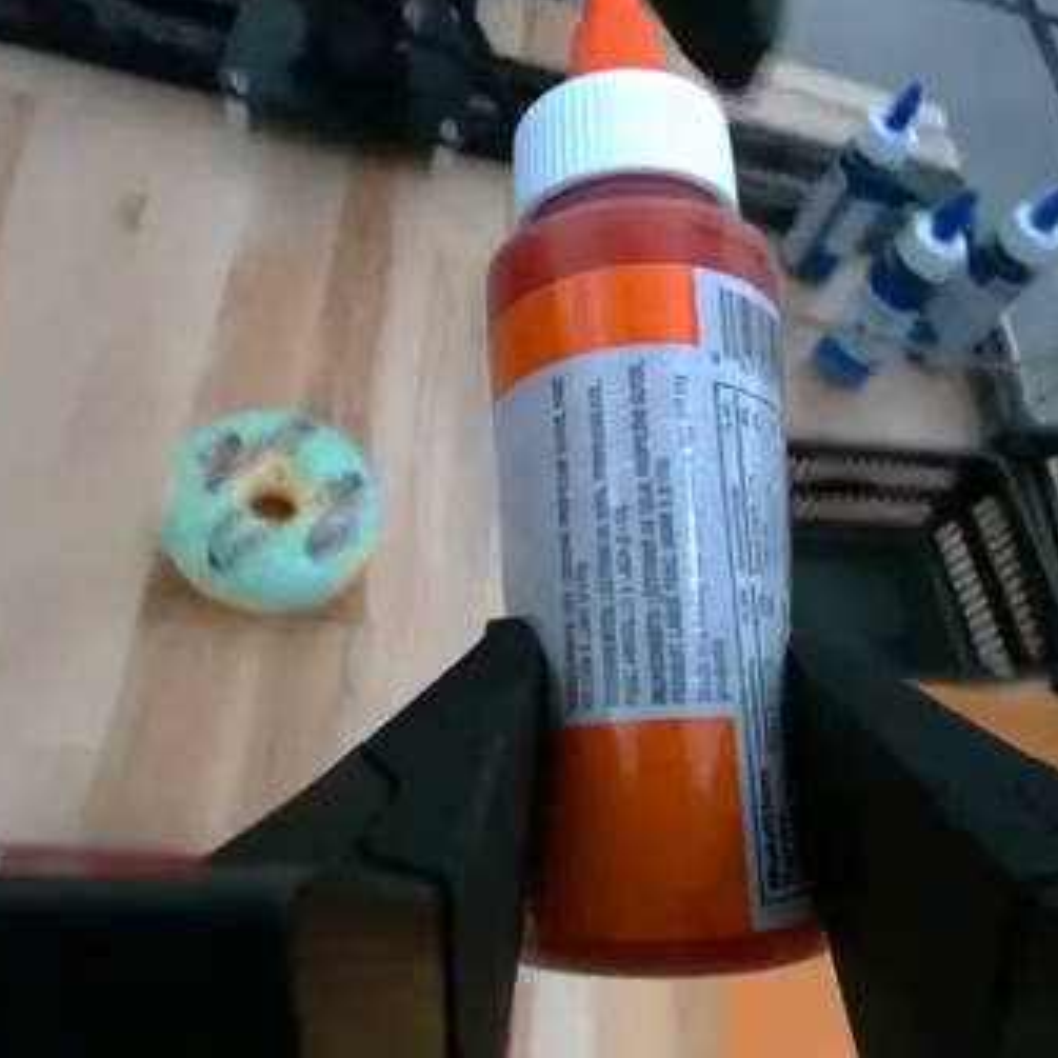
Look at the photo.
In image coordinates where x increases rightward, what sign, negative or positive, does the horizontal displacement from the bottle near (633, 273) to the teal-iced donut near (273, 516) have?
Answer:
Negative
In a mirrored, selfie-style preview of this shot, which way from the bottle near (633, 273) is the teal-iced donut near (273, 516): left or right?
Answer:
Right
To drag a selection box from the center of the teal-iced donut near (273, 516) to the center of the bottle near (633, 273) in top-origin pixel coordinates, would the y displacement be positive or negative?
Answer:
Negative
